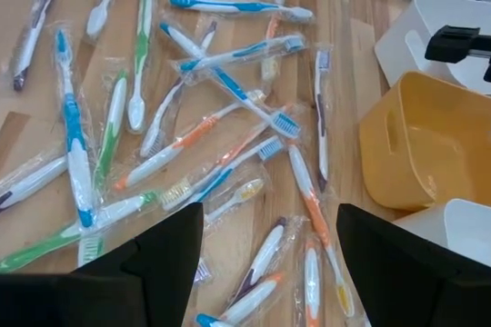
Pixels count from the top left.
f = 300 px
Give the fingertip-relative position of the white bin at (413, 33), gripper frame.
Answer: right 205 mm, up 82 mm and forward 311 mm
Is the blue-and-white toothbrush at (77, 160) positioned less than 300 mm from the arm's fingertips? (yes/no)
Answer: yes
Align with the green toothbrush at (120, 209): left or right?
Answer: left
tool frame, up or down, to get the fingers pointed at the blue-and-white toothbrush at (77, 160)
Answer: down
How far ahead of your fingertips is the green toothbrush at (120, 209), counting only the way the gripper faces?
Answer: 105 mm
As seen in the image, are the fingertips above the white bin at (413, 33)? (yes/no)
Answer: no
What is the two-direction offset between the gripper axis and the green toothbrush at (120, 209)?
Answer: left 105 mm and down 56 mm
